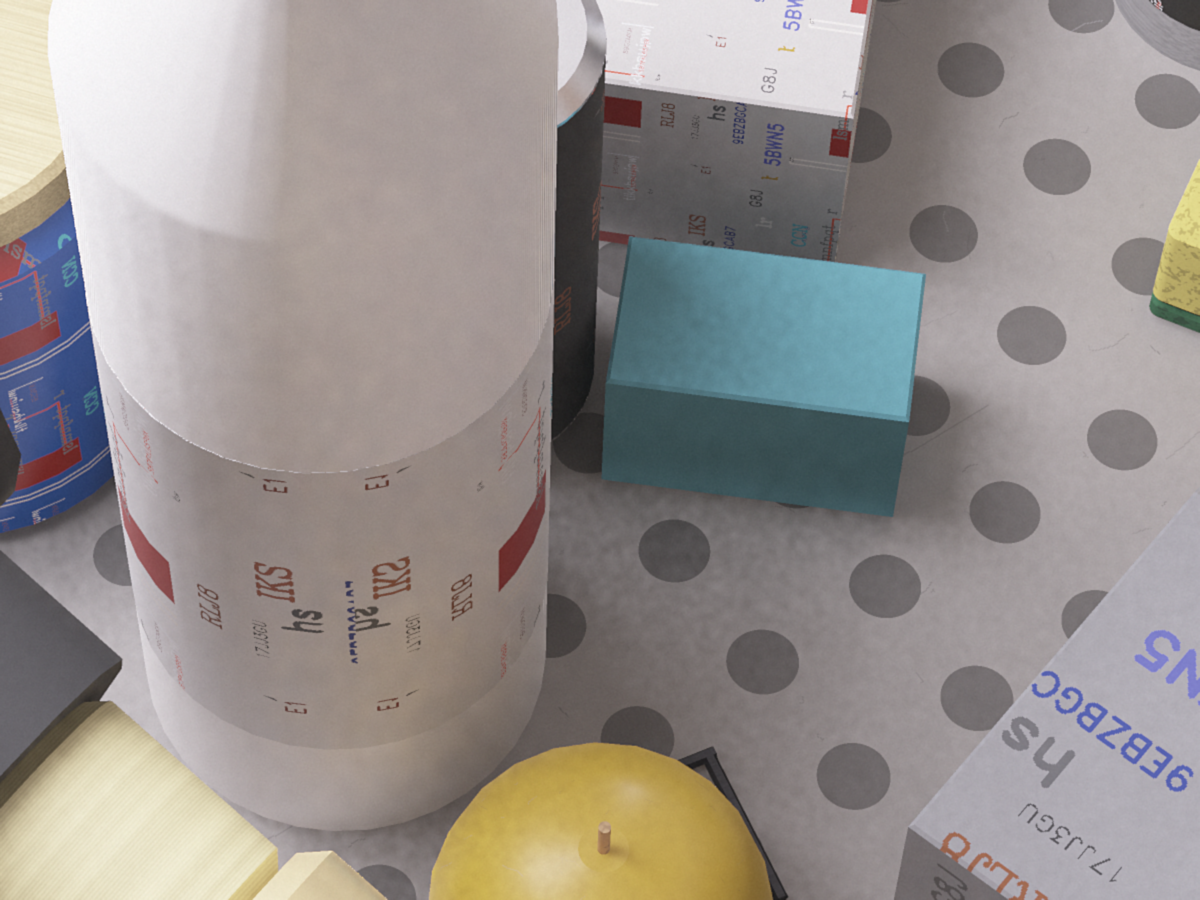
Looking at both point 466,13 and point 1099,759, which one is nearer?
point 466,13

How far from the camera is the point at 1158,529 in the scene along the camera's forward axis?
944 millimetres

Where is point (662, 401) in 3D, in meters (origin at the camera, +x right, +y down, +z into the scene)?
(0.014, -0.011, 0.914)

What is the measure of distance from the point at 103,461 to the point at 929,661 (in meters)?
0.19

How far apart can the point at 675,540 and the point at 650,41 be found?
4.39 inches

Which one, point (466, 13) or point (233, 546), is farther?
point (233, 546)

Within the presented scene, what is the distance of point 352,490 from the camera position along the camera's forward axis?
2.543ft

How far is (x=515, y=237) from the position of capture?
2.417ft

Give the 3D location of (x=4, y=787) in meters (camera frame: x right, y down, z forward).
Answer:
(-0.095, 0.054, 0.669)

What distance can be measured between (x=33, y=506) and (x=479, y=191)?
24.5 cm

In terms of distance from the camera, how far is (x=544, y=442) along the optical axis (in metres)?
0.82

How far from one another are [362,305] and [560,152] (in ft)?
0.45

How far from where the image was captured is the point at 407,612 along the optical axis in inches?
32.38

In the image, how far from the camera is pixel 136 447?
79.4 centimetres

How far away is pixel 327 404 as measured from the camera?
2.454ft

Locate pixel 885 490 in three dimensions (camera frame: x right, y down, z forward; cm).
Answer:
(6.4, 0.9, 93.4)

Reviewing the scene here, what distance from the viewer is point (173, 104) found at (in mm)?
694

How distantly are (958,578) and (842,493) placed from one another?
3.2 centimetres

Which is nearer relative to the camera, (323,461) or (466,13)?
(466,13)

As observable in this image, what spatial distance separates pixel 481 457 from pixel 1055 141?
10.10 inches

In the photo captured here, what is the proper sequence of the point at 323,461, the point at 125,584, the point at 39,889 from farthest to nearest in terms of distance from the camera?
1. the point at 125,584
2. the point at 323,461
3. the point at 39,889

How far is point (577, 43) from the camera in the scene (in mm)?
844

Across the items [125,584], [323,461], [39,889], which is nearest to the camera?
[39,889]
